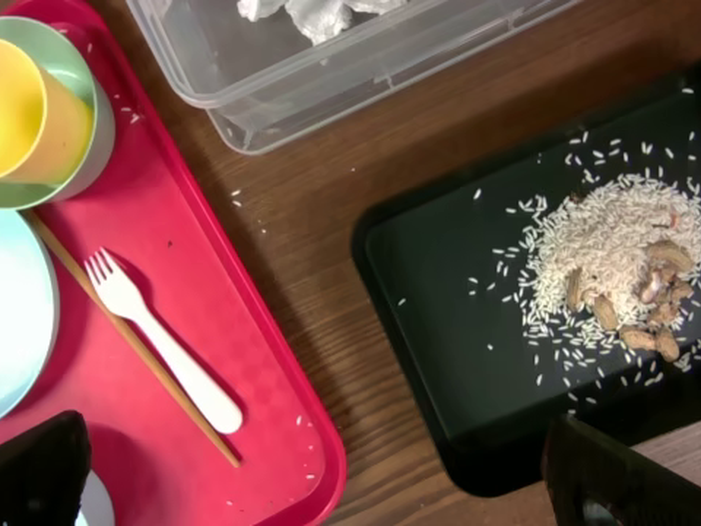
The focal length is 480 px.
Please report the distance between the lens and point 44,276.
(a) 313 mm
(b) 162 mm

(a)

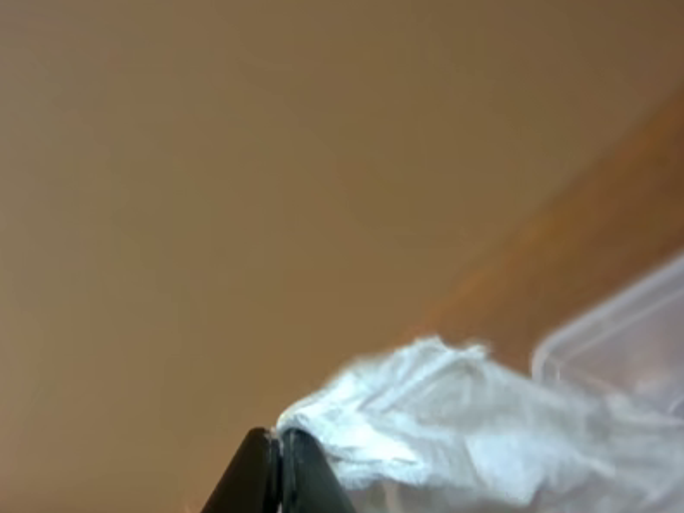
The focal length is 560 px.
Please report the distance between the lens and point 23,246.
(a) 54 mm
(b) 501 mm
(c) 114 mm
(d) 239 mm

(b)

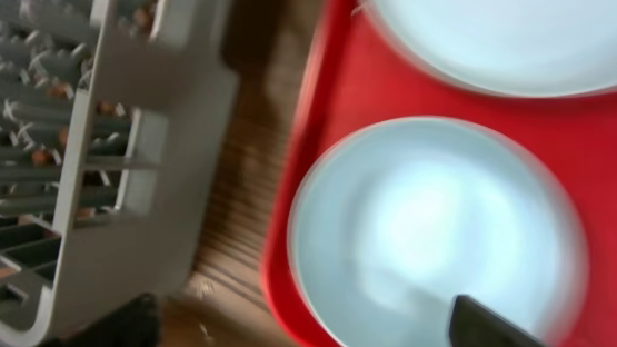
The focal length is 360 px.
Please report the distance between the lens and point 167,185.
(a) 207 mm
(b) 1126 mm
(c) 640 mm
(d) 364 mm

(a)

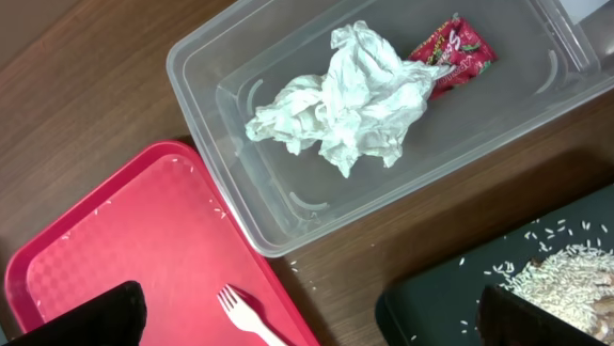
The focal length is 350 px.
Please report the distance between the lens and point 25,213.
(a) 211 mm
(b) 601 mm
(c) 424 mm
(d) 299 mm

(c)

